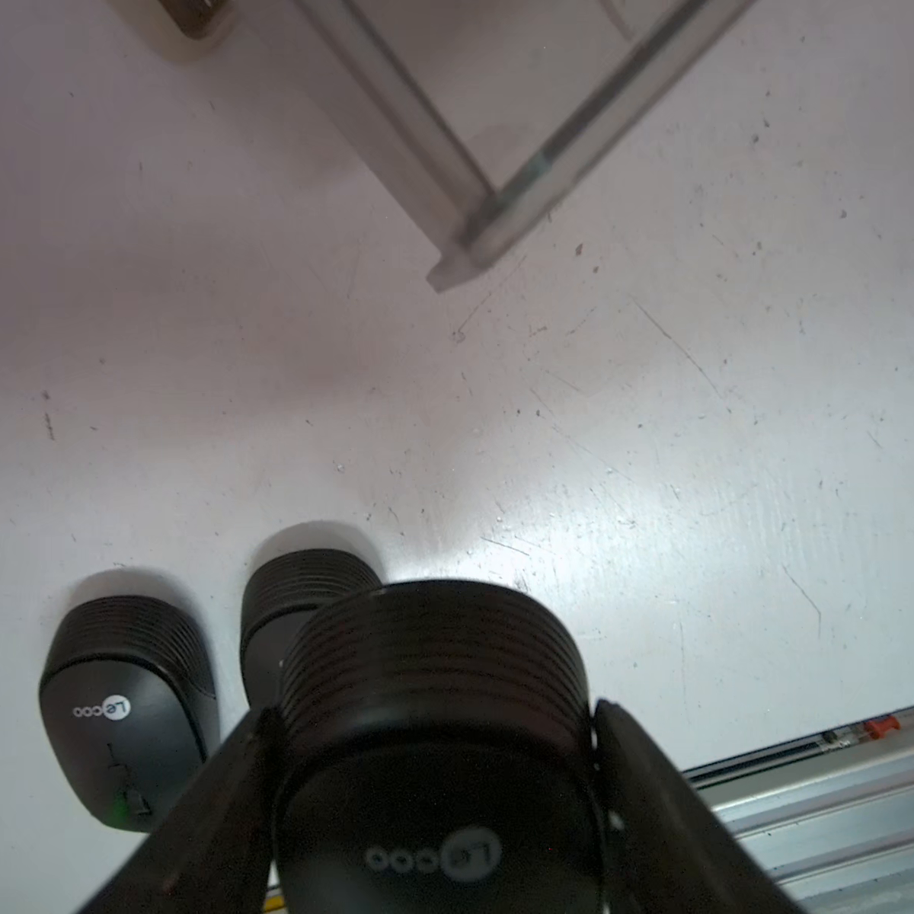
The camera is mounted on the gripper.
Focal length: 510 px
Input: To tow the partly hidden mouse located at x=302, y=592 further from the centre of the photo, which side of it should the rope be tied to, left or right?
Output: Left.
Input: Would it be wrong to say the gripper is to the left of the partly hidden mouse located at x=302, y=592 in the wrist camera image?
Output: Yes.
